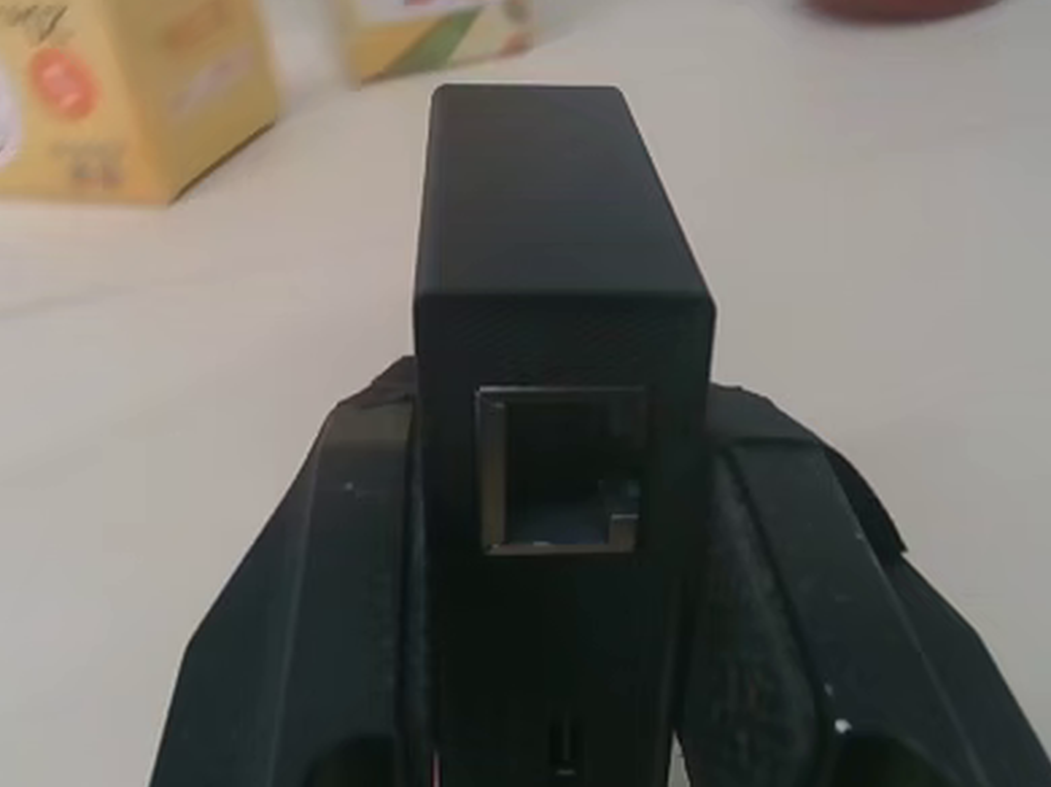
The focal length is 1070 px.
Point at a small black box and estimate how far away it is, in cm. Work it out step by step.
Location: (564, 308)
Endpoints: (424, 477), (707, 477)
Apparent size = 707 − 424 = 283 px
True size ≈ 1.9 cm
Distance from the camera = focal length × true size ÷ apparent size = 1070 × 1.9 ÷ 283 = 7.2 cm
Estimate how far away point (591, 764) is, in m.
0.08
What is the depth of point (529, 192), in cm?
8.6
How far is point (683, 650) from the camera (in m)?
0.08
